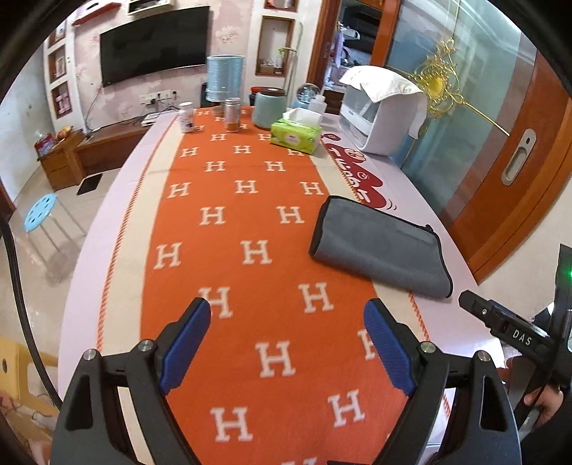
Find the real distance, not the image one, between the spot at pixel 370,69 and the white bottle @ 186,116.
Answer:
24.8 inches
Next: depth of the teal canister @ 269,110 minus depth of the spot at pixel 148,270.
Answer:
12.0 inches
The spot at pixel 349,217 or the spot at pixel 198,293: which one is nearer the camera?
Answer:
The spot at pixel 198,293
